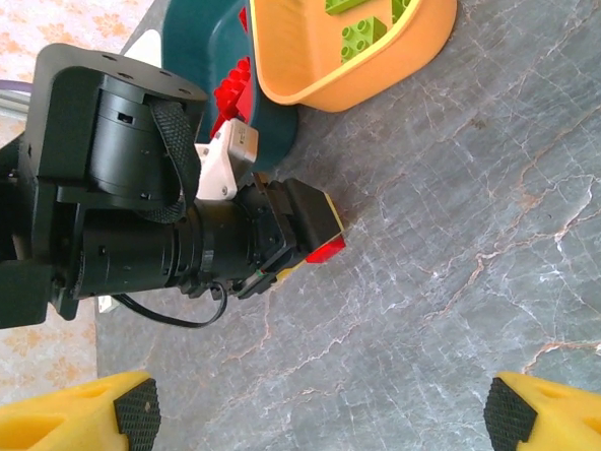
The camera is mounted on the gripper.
Ignoring sideways offset, the orange tub seen at <298, 41> is ahead of the fingertips along the gripper's pointing direction by 347 millimetres.
Relative to the jaws, the side-to-side position of the orange tub seen at <298, 41> is 20 millimetres left.
